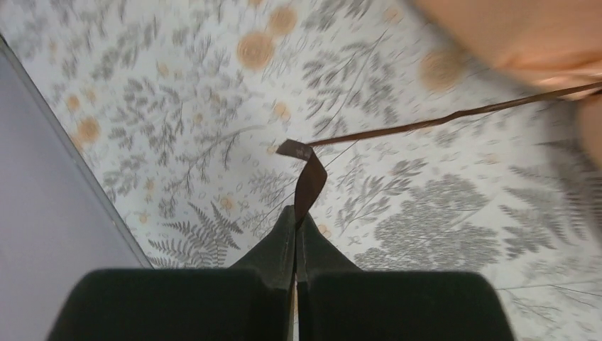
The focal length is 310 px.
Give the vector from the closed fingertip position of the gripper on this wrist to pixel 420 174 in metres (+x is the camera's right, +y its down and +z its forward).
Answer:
(0.116, -0.018, 0.144)

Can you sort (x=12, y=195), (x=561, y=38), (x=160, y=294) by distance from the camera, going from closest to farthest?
(x=160, y=294), (x=561, y=38), (x=12, y=195)

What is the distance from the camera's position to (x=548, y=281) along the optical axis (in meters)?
0.281

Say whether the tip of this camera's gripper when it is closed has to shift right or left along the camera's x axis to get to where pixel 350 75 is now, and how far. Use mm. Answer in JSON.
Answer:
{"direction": "right", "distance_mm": 49}

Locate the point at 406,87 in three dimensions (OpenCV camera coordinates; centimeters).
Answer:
(9.9, -8.2, 28.8)

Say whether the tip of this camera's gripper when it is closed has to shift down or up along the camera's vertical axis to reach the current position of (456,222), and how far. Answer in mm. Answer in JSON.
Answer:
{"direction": "down", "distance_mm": 28}

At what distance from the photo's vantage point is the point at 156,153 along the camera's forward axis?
13.52 inches

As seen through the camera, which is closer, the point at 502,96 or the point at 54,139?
the point at 502,96

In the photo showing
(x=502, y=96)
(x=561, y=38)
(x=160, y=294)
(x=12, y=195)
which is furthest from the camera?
(x=12, y=195)

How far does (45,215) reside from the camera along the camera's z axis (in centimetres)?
33.1

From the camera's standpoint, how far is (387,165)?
0.979 ft

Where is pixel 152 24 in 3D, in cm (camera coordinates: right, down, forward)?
(-16.4, -16.3, 33.0)

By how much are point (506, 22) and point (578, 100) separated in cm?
9.6

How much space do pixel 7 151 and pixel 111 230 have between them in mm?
138

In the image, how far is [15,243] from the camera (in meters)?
0.293

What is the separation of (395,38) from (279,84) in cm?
11.9

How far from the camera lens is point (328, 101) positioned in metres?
0.303

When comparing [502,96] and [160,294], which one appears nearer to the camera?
[160,294]

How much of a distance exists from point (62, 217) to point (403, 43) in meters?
0.411

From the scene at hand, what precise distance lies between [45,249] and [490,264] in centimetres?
44.5

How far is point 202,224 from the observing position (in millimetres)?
341

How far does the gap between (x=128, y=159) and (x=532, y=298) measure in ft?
1.456

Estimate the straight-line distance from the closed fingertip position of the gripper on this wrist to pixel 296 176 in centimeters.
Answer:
16.7

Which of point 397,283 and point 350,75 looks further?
point 350,75

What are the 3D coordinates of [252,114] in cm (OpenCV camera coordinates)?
(-5.2, -6.2, 31.8)

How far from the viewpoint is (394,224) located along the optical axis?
0.992 ft

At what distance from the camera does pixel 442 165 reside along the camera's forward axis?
0.949ft
